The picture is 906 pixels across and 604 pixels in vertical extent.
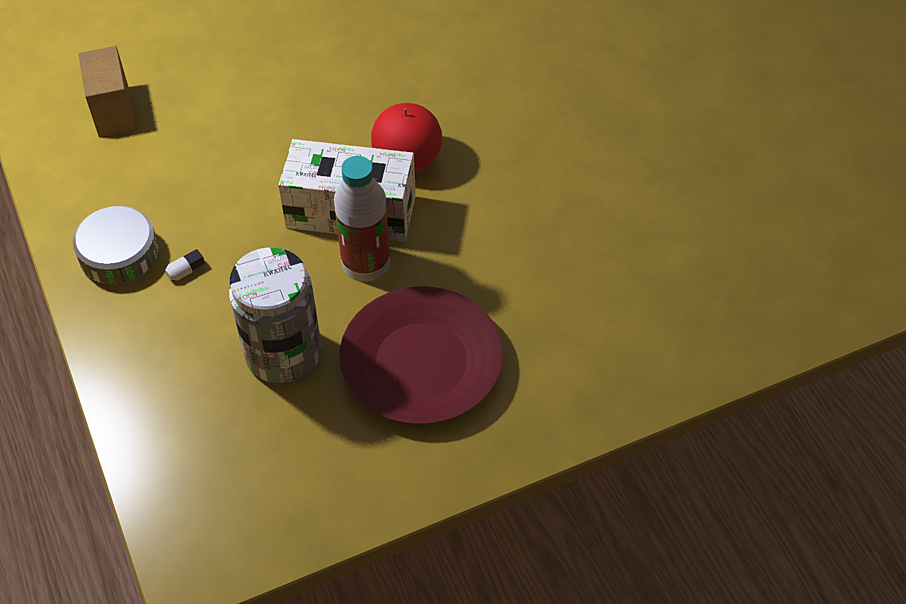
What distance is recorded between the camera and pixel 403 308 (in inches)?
52.41

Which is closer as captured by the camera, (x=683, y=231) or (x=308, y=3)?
(x=683, y=231)

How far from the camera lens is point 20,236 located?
7.442 ft

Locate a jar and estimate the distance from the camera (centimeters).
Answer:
(275,315), 119.6 centimeters

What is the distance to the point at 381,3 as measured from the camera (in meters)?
1.62

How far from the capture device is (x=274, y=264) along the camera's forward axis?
1214 mm

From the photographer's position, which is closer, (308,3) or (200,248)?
(200,248)

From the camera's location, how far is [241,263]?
1.22 metres

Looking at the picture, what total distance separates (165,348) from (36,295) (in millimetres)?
971

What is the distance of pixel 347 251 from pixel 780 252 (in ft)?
1.53

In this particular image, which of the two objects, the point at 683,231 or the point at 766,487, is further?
the point at 766,487

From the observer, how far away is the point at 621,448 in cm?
125.0

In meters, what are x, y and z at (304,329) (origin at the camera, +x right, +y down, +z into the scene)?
(-0.142, 0.027, 1.235)

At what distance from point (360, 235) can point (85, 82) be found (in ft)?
1.29

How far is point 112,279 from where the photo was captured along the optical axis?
1.35 m

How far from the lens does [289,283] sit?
3.941 ft

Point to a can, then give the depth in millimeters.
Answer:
(115,245), 1352 millimeters

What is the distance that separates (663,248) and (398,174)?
0.30 metres

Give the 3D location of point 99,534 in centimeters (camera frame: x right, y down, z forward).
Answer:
(-53.2, 35.0, 193.7)
